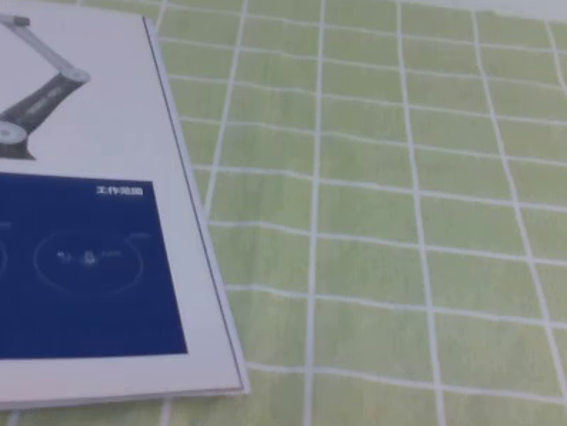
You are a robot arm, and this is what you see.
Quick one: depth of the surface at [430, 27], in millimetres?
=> 542 mm.
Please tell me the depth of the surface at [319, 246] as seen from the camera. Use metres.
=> 0.367 m.
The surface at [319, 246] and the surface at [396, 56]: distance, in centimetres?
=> 18.4 cm.
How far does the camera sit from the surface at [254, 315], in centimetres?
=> 33.0 cm.
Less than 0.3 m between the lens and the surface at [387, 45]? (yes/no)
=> No.
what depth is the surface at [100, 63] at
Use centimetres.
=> 45.6 cm.
